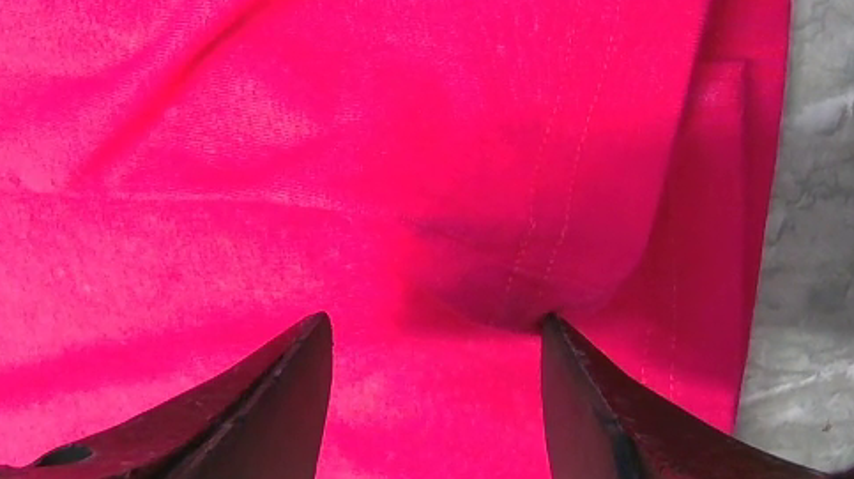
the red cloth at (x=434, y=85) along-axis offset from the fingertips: 4 cm
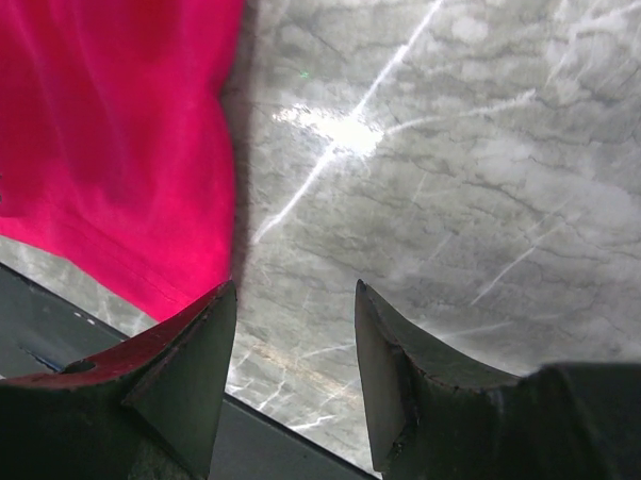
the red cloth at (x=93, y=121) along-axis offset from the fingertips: 8 cm
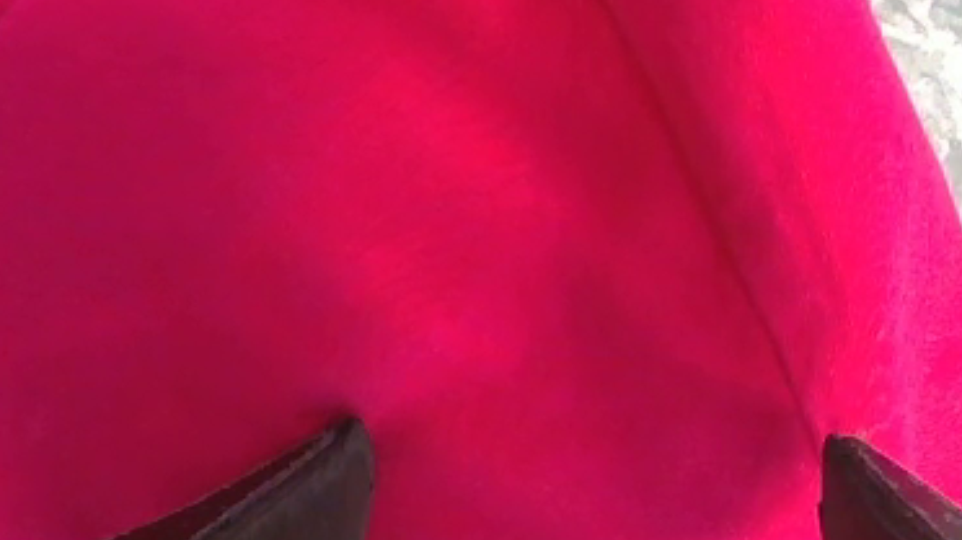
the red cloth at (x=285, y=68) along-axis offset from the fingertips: 3 cm
